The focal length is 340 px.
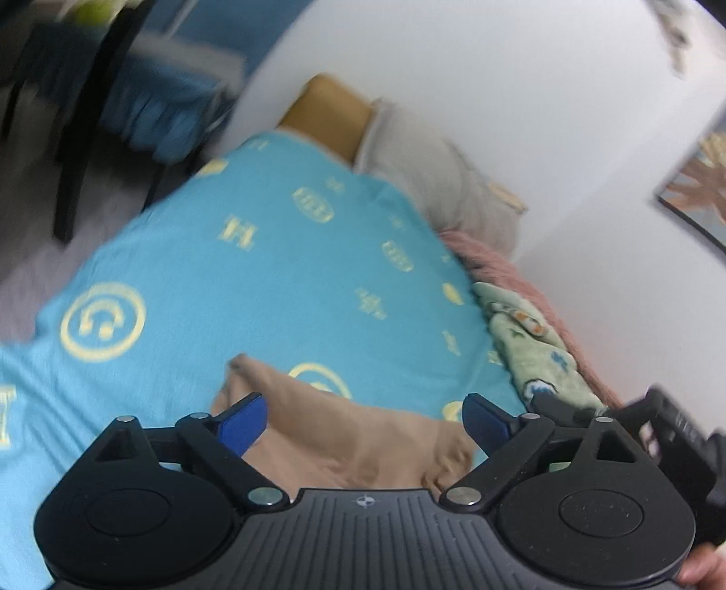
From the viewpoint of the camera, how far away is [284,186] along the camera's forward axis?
52.6 centimetres

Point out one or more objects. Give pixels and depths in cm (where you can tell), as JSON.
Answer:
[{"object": "turquoise sheet", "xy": [272, 272], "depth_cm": 36.0}, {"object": "tan garment", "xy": [345, 436]}, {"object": "green patterned cloth", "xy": [531, 345], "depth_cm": 69.9}, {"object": "grey pillow", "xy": [436, 182], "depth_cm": 92.0}, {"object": "pink fuzzy blanket", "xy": [508, 268], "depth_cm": 89.6}]

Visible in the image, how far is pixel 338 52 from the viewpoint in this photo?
0.84 metres

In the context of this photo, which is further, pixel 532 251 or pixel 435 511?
pixel 532 251

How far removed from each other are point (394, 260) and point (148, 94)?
0.72 meters

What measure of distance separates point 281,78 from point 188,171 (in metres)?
0.46

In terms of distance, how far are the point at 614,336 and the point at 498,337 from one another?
486 millimetres

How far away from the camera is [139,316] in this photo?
0.22 meters

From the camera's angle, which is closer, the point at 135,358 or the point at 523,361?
the point at 135,358

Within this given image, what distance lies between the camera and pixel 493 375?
2.083 feet

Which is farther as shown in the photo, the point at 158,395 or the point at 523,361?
the point at 523,361

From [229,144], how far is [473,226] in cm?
88.6

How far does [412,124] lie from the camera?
2.866 feet

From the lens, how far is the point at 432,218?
96.1 cm

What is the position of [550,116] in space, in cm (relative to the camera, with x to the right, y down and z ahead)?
(68.7, -75.2, 95.7)

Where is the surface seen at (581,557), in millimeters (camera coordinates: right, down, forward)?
(36, 40, 37)

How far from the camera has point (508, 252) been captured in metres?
1.12

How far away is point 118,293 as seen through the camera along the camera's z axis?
0.22 metres
